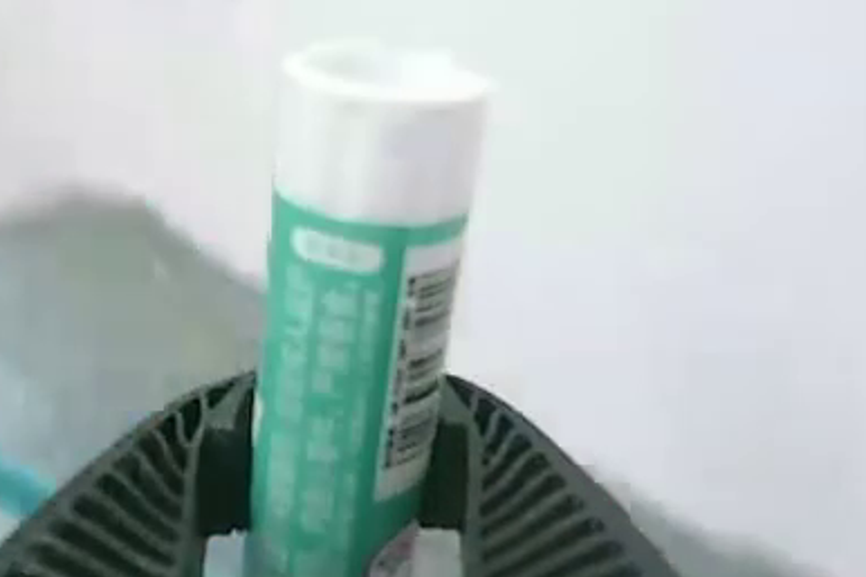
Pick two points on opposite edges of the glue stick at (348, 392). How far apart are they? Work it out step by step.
Physical size ≈ 1.9 cm
Opposite edges: (259, 384), (438, 400)
Size in the image = √((438 - 259)² + (400 - 384)²) = 180 px
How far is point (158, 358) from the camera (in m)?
0.511
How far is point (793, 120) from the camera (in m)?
0.420
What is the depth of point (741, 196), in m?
0.445
